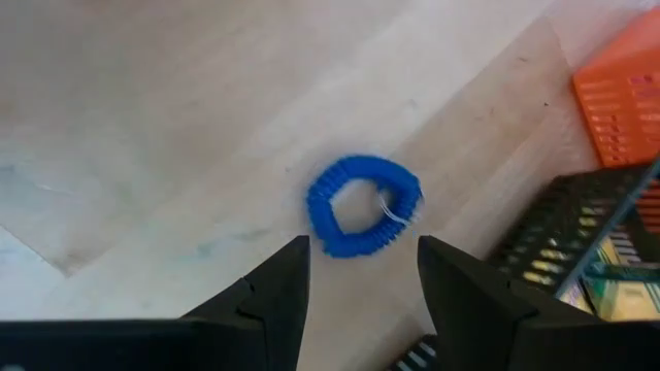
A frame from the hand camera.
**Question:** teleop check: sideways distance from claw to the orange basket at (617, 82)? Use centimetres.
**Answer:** 13.6 cm to the right or so.

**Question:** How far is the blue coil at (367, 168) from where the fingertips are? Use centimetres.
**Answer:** Something like 4.4 cm.

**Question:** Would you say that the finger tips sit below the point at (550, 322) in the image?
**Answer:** No.

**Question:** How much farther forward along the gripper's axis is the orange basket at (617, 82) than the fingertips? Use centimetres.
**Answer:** 8.3 cm from the fingertips.

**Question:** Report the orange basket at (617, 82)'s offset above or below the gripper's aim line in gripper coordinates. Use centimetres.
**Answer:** Move 4.9 cm up.

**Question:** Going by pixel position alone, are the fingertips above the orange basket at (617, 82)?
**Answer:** No.

